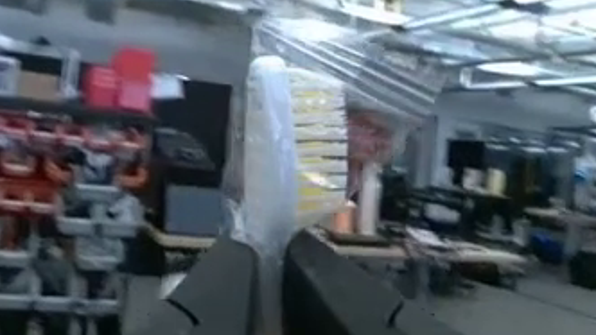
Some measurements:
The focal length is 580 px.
depth at the surface at (492, 183) (feet)	18.0
depth at the surface at (530, 42) (feet)	18.4
depth at the surface at (462, 206) (feet)	17.6
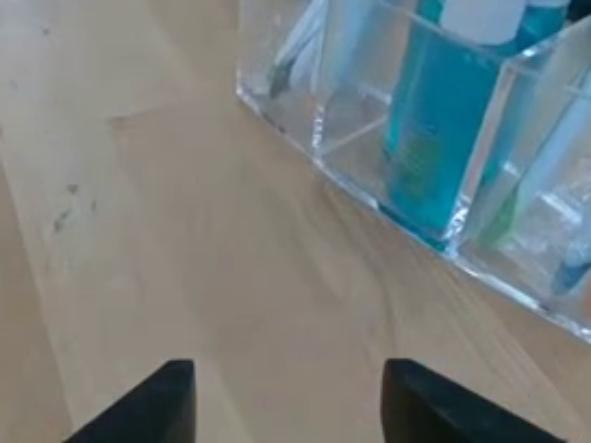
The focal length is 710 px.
depth at the surface at (542, 383) (feet)	0.7
depth at the surface at (348, 157) (feet)	0.9
depth at the surface at (259, 255) (feet)	0.8
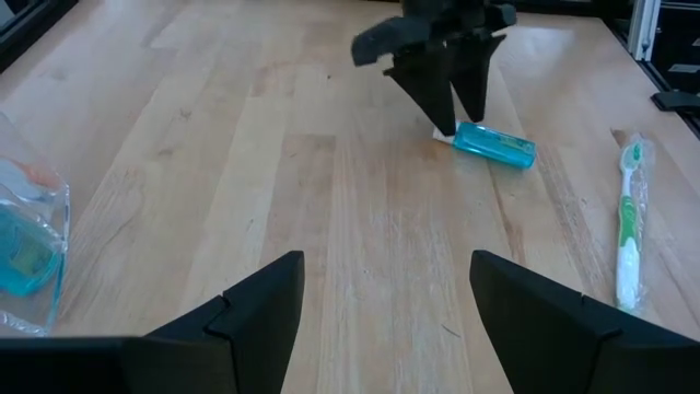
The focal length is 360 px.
depth at the surface at (500, 284) (feet)	0.3
depth at the surface at (598, 111) (feet)	1.2
depth at the surface at (527, 125) (feet)	1.2
